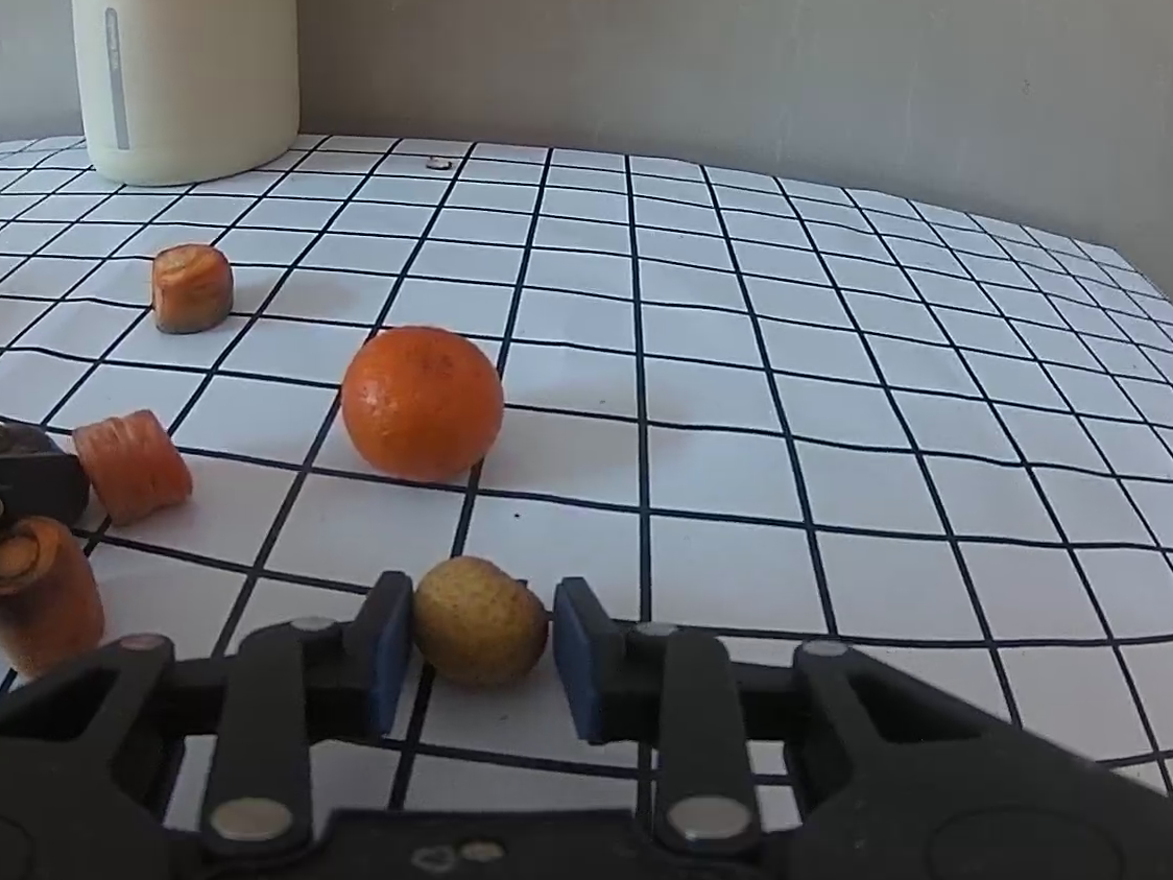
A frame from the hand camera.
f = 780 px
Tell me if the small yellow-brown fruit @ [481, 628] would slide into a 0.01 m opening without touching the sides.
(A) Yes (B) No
(B) No
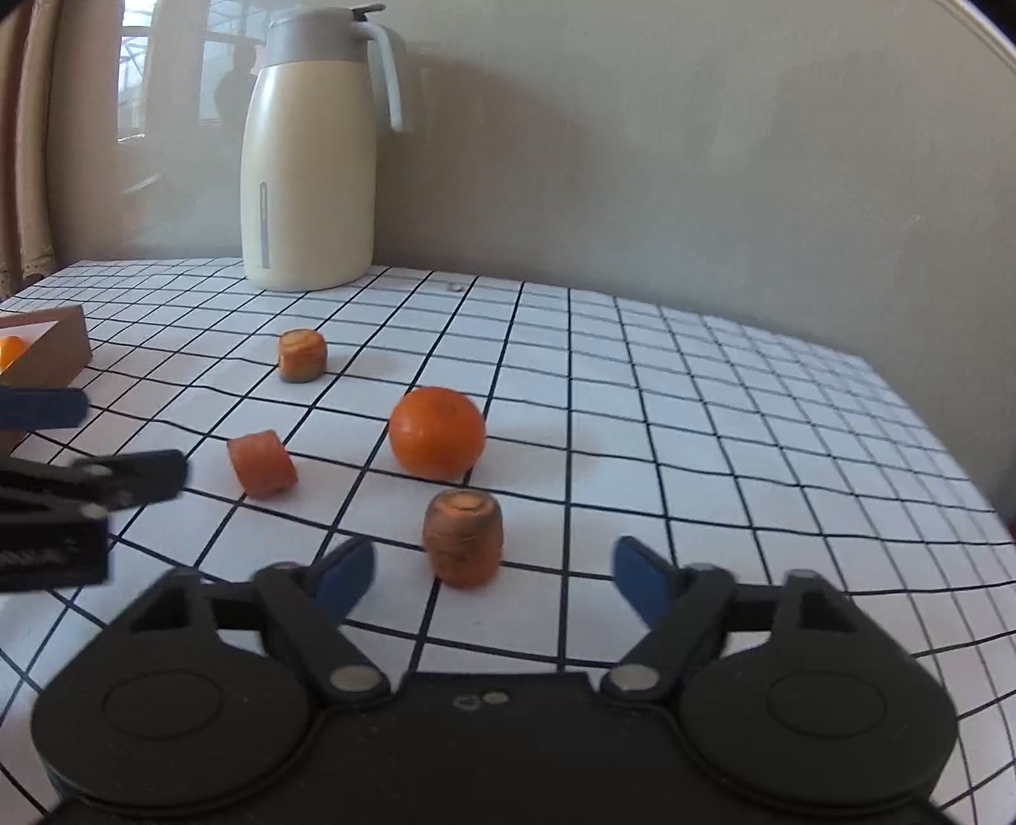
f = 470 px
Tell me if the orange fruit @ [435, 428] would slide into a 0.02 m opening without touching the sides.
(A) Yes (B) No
(B) No
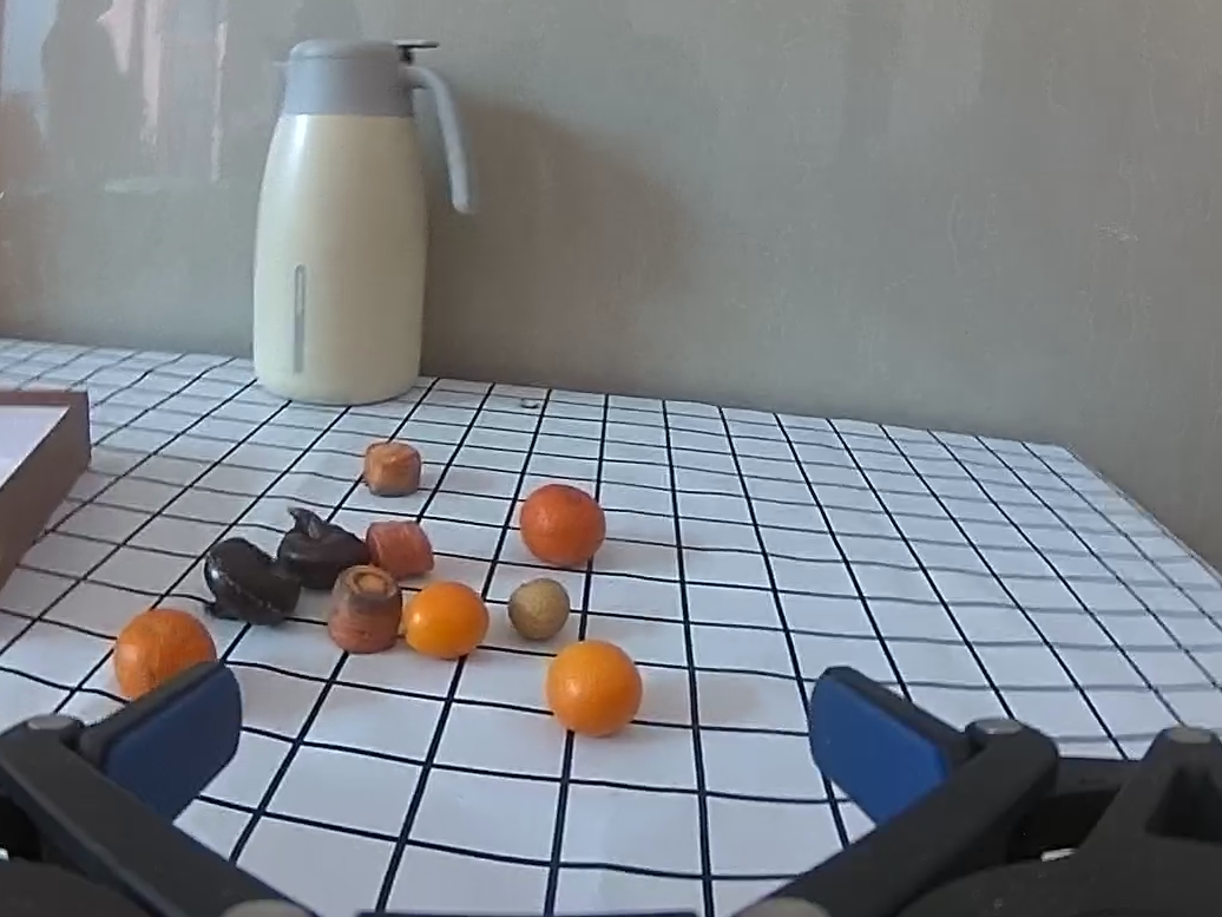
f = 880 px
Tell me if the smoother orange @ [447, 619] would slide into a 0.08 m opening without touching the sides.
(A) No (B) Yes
(B) Yes
